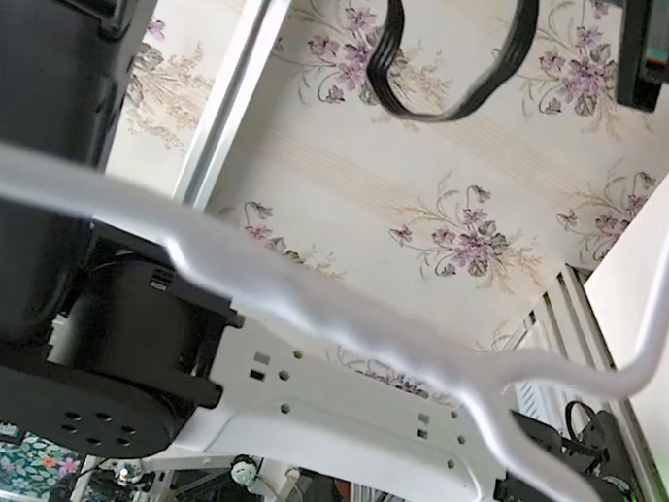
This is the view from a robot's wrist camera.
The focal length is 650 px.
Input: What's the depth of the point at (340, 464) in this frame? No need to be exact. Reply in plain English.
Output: The depth is 41 centimeters.
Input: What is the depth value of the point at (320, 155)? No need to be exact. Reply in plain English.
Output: 70 centimeters.
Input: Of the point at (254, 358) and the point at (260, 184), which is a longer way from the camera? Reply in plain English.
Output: The point at (260, 184), it's more distant.
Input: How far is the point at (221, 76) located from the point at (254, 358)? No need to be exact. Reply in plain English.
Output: My estimate is 32 centimeters.
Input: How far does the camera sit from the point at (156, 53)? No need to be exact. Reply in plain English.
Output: The camera is 66 centimeters from the point at (156, 53).
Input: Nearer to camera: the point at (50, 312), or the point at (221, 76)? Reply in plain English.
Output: The point at (50, 312) is closest.
